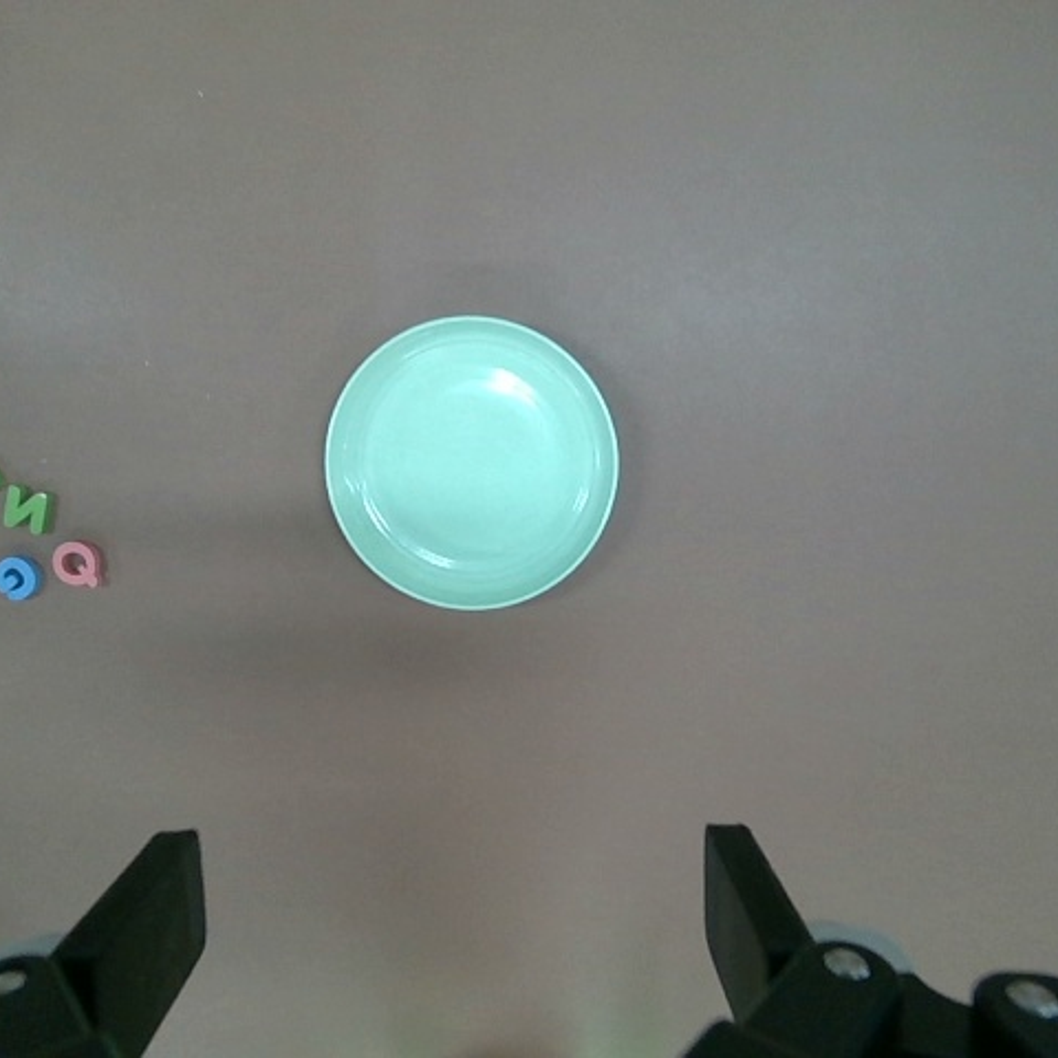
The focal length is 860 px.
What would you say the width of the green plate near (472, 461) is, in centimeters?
20.0 cm
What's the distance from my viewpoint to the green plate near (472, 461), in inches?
23.5 in
